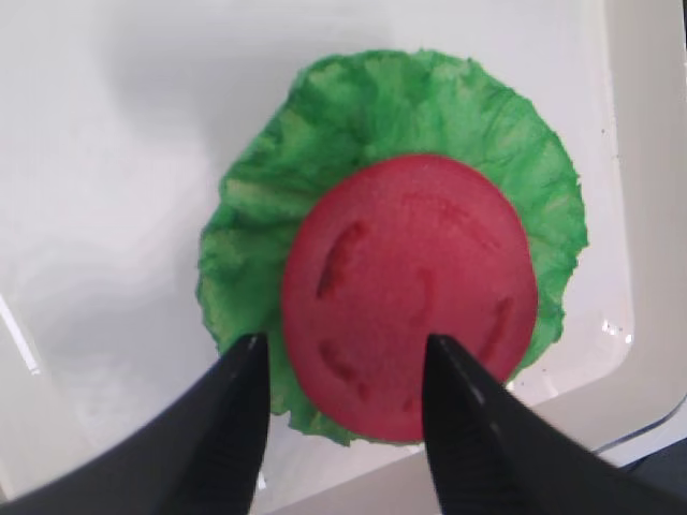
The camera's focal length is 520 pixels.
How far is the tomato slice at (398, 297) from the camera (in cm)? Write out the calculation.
Physical size ≈ 7.9 cm
Edges: (295, 371), (517, 214)
Apparent size = √((517 - 295)² + (371 - 214)²) = 272 px
Distance = focal length · physical size / apparent size = 520 · 7.9 / 272 = 15.1 cm
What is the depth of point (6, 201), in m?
0.145
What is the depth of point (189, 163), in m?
0.156
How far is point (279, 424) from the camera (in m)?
0.178
